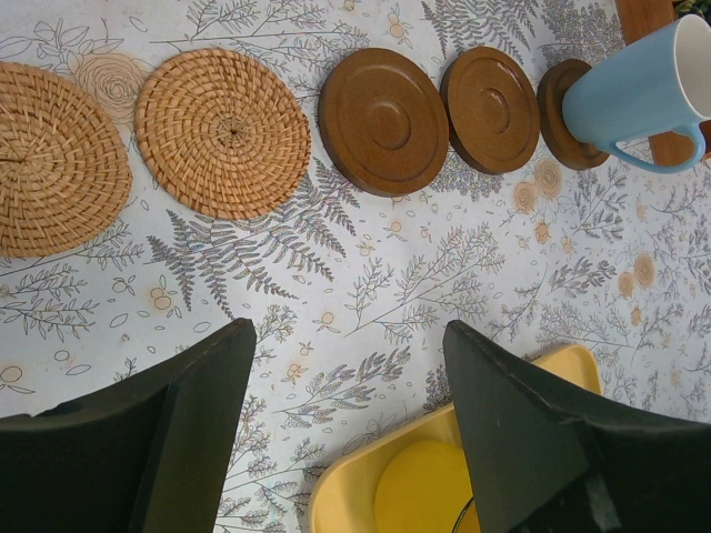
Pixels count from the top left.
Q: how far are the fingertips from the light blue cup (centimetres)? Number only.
34.2
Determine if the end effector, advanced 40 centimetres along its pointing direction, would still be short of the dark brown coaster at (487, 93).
no
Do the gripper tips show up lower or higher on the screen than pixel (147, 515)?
higher
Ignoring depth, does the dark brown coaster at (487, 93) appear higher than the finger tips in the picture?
yes
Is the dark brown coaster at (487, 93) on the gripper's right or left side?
right
